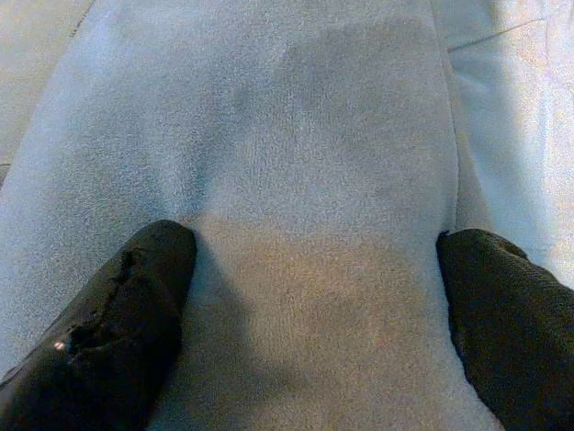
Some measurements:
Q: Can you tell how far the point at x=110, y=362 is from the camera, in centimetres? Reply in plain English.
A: Maybe 5.9 centimeters.
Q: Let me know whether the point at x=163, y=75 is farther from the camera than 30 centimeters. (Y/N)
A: N
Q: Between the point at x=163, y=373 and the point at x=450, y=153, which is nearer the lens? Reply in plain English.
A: Going with the point at x=163, y=373.
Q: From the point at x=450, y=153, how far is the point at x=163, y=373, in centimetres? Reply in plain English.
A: About 9.0 centimeters apart.
